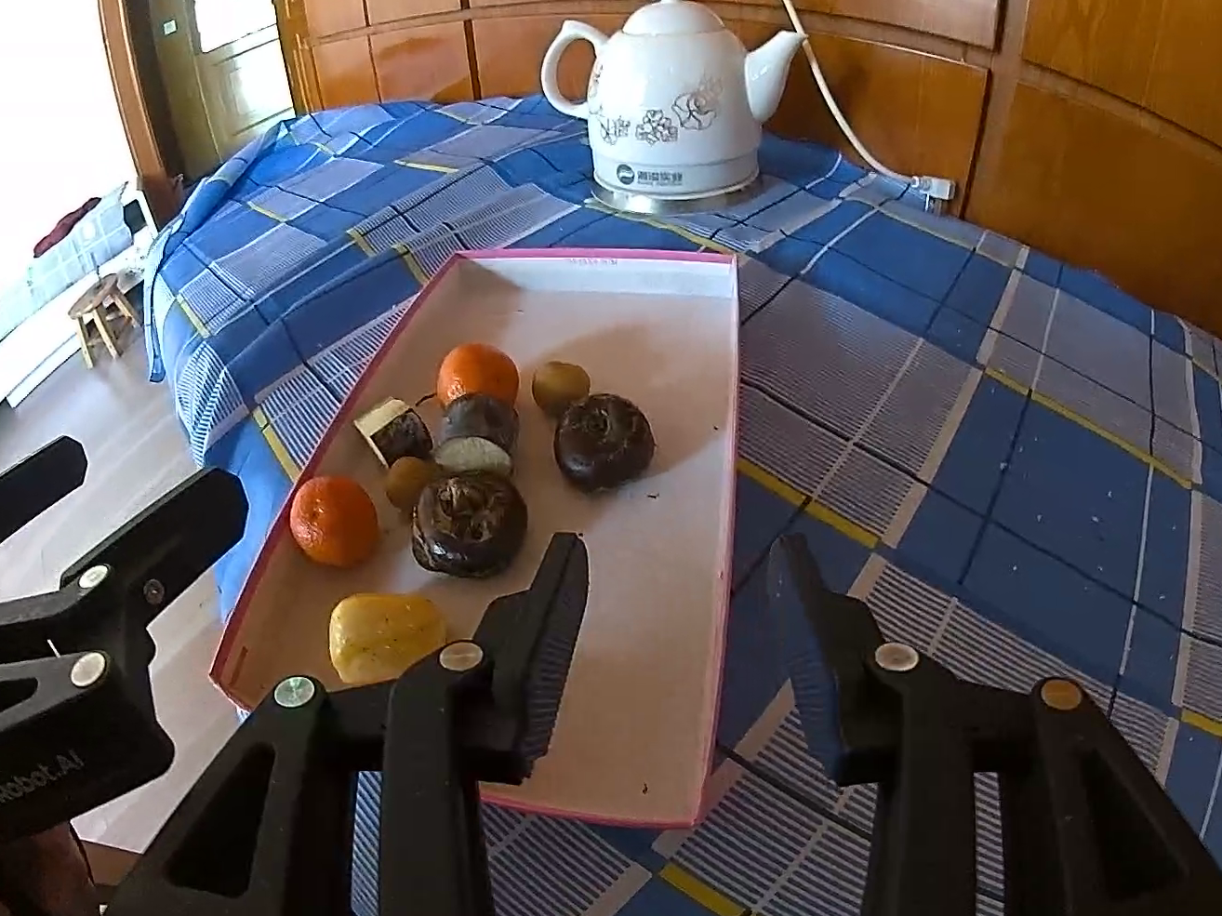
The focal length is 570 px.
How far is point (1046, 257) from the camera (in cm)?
42.5
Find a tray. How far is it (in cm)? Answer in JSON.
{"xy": [650, 322], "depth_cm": 33.7}
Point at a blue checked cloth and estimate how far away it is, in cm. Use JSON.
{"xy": [1042, 473], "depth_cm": 25.9}
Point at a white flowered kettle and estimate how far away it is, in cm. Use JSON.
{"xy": [676, 108], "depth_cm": 39.5}
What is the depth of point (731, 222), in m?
0.44
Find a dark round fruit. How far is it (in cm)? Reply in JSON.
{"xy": [604, 435], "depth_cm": 24.0}
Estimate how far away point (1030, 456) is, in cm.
26.8
